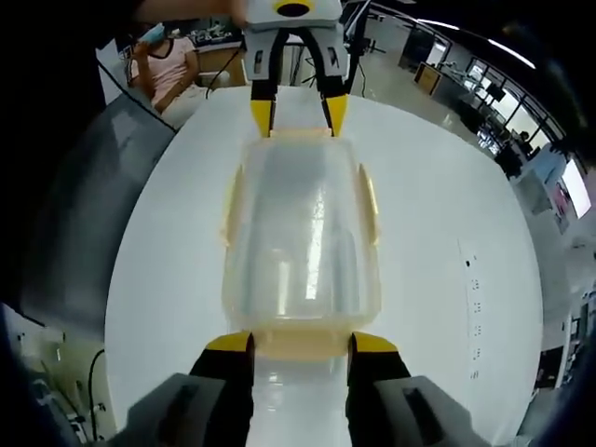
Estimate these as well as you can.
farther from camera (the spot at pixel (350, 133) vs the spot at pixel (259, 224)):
the spot at pixel (350, 133)
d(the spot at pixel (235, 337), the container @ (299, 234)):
4.8 inches
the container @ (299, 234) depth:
7.6 inches
